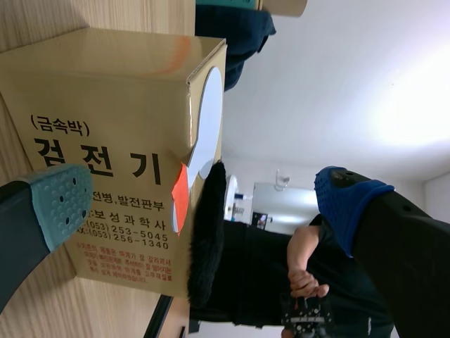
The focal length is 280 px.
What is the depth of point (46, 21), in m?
0.167
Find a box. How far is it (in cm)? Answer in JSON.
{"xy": [108, 101], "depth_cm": 12.6}
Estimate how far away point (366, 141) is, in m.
1.870
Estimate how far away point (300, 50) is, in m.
1.242
